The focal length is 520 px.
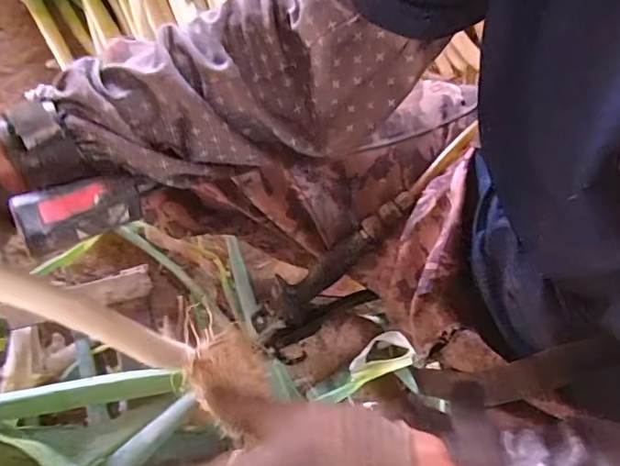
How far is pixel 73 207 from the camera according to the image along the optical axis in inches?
11.72

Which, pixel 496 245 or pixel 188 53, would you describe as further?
pixel 496 245

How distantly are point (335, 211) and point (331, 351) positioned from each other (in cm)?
37.8

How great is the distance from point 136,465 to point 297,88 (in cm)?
36.0

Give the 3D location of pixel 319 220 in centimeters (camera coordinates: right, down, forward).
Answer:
(0.9, -1.2, 48.8)

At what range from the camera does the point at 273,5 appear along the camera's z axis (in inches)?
12.61

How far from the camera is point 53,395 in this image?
18.57 inches

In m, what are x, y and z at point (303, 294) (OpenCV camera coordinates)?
(-0.007, 0.059, 0.501)

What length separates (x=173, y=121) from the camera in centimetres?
32.4

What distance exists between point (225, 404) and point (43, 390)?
0.839 feet

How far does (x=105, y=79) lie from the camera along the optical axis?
0.315m

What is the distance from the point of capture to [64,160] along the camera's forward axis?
0.313 meters

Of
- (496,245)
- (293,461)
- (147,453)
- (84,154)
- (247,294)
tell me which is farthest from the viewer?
(247,294)

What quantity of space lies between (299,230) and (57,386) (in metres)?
0.266

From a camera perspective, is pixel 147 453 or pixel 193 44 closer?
pixel 193 44

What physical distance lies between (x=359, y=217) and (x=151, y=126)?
230mm

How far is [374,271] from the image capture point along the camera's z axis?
49.0cm

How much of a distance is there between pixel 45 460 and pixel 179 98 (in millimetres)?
354

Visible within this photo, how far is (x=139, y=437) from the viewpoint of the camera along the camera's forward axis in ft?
1.553

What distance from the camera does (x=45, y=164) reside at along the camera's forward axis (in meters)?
0.308

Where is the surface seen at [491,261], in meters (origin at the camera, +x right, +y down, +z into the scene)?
(0.145, 0.023, 0.413)

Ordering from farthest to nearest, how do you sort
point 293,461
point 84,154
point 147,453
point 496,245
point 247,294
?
point 247,294
point 147,453
point 496,245
point 84,154
point 293,461

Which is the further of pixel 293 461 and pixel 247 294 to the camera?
pixel 247 294
